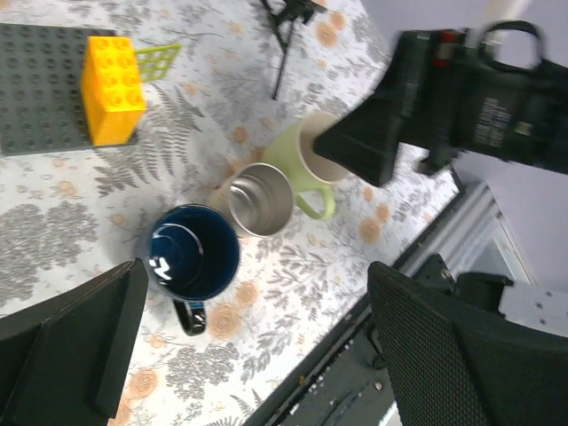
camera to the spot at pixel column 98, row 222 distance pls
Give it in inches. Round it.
15 in
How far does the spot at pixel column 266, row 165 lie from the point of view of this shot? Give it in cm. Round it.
40 cm
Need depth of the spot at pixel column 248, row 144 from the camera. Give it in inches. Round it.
19 in
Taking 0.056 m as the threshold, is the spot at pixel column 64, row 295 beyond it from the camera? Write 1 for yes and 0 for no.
1
